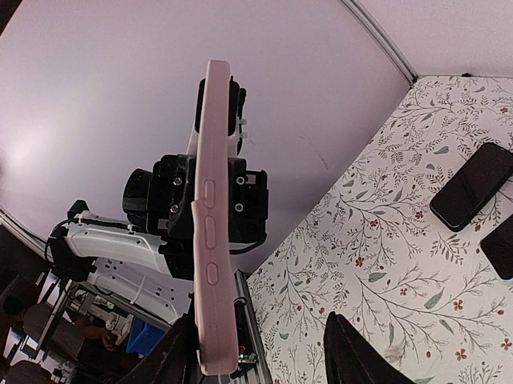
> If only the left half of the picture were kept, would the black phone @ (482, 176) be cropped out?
Yes
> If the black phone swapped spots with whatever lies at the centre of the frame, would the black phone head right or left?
Left
